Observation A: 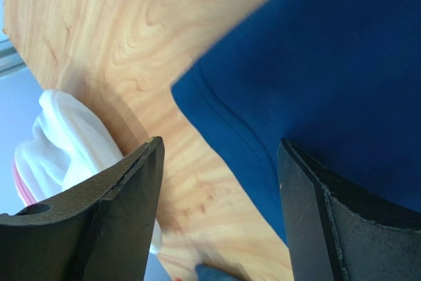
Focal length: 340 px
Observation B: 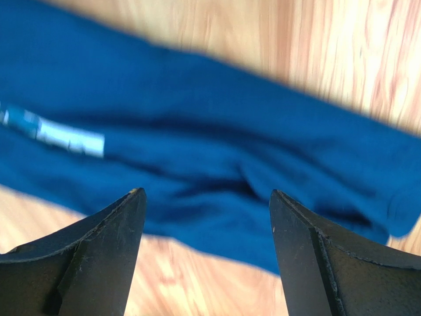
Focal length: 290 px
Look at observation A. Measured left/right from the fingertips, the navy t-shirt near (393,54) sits 5.4 centimetres to the right.
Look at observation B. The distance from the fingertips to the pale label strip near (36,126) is 20.3 centimetres.
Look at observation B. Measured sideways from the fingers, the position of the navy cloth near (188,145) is 1.7 centimetres to the left.
